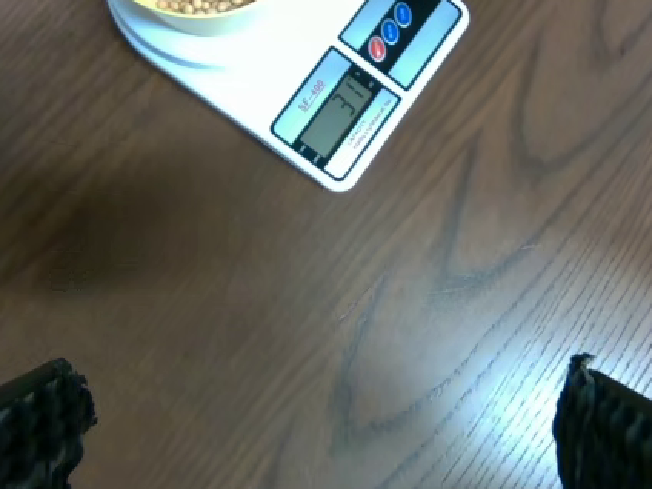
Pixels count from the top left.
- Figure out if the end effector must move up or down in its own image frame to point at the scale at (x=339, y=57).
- Up, in its own frame.
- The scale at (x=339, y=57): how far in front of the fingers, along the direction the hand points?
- 255 millimetres along the approach axis.
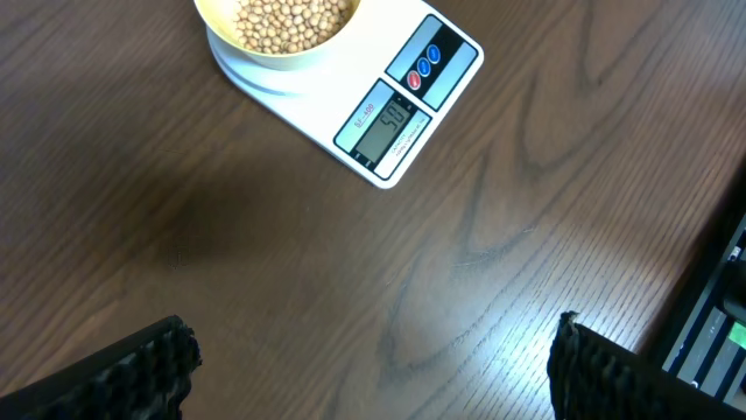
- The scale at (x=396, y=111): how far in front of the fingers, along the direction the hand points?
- 246 millimetres along the approach axis.
